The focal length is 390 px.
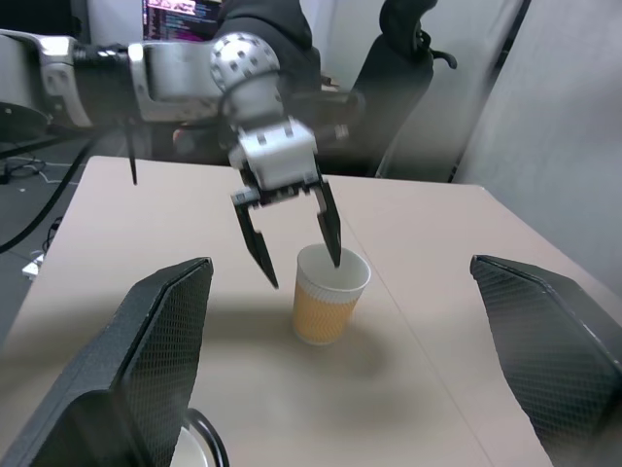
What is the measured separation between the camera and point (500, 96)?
108.5 cm

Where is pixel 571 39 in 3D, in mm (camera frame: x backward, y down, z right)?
(-899, -460, 631)

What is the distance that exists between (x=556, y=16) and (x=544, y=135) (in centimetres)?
29.3

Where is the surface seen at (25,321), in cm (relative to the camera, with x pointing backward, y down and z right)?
(-36.2, 8.4, -26.8)

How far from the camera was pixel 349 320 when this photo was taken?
447 millimetres

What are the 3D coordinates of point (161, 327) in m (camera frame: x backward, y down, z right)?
(-0.071, 0.017, -0.027)

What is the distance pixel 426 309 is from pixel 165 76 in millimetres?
396

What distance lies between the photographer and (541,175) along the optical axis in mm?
951

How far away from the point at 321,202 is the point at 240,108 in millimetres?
99

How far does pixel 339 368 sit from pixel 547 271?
331 millimetres

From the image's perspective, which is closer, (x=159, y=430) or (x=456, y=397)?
(x=159, y=430)

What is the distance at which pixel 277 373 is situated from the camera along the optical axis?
36.6 cm

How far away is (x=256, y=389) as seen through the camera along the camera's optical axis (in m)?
0.347

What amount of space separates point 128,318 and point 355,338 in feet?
1.251

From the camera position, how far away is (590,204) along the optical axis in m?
0.845

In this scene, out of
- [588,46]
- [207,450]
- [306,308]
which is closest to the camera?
[207,450]

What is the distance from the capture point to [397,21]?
1.062 metres

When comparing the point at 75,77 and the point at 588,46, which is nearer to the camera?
the point at 75,77

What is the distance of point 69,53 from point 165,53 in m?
0.068

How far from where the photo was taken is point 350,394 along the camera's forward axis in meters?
0.363

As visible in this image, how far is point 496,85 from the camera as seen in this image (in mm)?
1099

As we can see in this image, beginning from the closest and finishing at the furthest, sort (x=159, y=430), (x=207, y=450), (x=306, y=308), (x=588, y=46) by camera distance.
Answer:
1. (x=159, y=430)
2. (x=207, y=450)
3. (x=306, y=308)
4. (x=588, y=46)

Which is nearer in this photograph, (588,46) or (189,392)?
(189,392)
